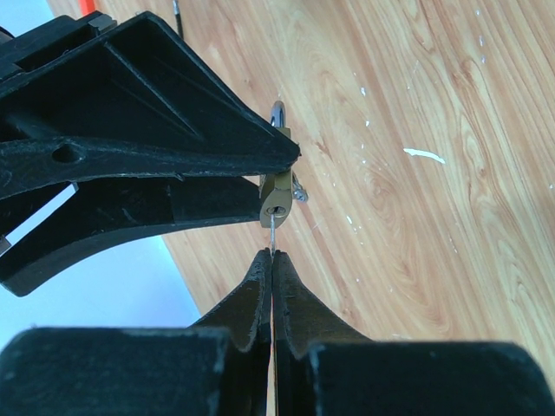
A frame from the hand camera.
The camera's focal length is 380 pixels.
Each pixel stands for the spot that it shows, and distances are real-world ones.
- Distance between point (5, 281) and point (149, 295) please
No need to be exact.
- approximately 63 cm
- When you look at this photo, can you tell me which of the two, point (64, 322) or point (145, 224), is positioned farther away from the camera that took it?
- point (64, 322)
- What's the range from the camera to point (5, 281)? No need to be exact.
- approximately 15 cm
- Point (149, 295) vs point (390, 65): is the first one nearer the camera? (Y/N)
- N
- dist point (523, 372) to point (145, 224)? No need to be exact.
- approximately 16 cm
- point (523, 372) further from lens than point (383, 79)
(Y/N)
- N
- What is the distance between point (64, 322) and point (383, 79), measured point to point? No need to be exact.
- approximately 65 cm
